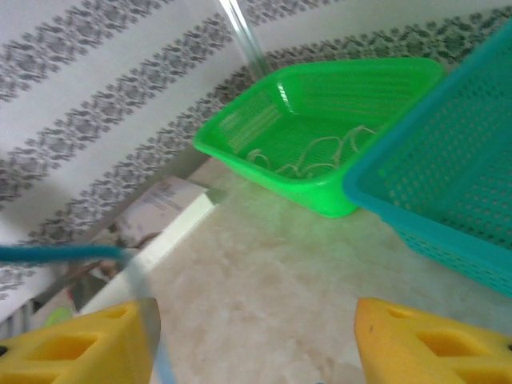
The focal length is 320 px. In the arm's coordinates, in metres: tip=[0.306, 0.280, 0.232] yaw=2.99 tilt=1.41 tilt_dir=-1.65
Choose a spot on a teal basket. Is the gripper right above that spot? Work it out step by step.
Teal basket: at (436, 176)
Where the gripper would land: below the picture
Offset right in the picture ≈ 0.133 m
Offset up in the picture ≈ 0.231 m
Picture right, in the arm's axes = (cos(yaw), sin(yaw)) = (cos(2.99), sin(2.99)) = (-0.989, 0.151)
Picture up, in the arm's axes = (-sin(yaw), cos(yaw)) = (-0.151, -0.989)
Move = offset right × picture right + offset up × picture up = 0.133 × (-0.989, 0.151) + 0.231 × (-0.151, -0.989) = (-0.166, -0.208) m
Target = tip + move = (0.306, 0.280) + (-0.166, -0.208) = (0.140, 0.072) m
Length of the move = √((-0.166)² + (-0.208)²) = 0.266 m
Lined up (within 0.02 m)? 0.266 ≥ 0.02, so no
